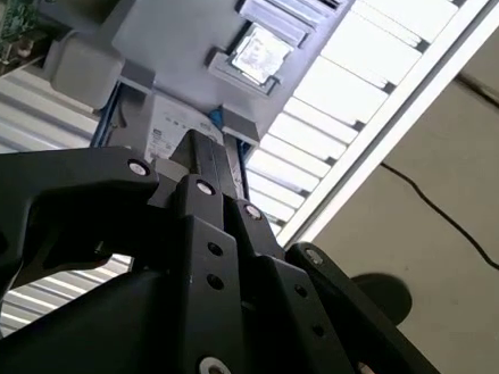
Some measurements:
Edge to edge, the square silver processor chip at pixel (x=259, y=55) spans 3.5 cm.
